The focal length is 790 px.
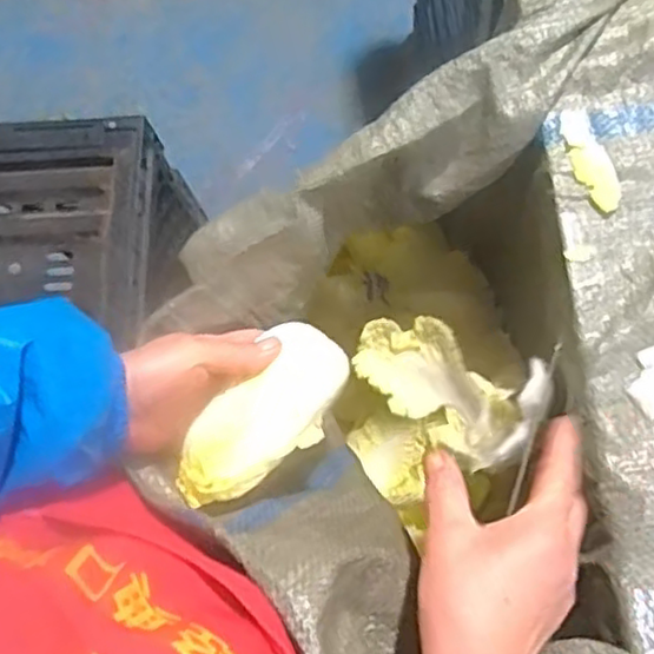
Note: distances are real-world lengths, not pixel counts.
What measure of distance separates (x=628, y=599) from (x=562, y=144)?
273mm

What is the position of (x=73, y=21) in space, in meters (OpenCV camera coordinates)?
(-0.472, -0.569, 1.454)

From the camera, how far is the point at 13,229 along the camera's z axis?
30.02 inches

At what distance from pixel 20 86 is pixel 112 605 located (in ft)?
4.529

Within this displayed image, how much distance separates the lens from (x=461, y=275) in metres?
0.911

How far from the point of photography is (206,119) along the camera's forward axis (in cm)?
143.7

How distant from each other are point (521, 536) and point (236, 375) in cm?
19.8

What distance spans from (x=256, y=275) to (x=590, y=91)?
25.4cm

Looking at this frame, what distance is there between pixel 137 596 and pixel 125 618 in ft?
0.041

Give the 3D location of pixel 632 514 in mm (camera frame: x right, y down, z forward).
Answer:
(170, 104, 446)

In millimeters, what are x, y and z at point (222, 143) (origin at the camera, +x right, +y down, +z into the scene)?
(-189, -334, 1419)

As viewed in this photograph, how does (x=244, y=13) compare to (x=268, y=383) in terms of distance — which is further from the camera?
(x=244, y=13)

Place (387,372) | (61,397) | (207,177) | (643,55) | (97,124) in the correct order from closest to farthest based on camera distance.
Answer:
1. (61,397)
2. (643,55)
3. (387,372)
4. (97,124)
5. (207,177)

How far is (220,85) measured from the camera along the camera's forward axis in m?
1.451

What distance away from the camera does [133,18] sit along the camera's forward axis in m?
1.448

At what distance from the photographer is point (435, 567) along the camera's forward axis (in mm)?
395

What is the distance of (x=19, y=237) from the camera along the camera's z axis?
2.499 ft

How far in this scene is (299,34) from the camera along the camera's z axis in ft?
4.602

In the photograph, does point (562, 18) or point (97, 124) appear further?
point (97, 124)

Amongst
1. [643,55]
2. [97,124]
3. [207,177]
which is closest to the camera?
[643,55]

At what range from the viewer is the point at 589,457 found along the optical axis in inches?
18.27

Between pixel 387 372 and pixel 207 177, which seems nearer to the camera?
pixel 387 372

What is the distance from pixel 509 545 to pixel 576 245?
0.643 feet
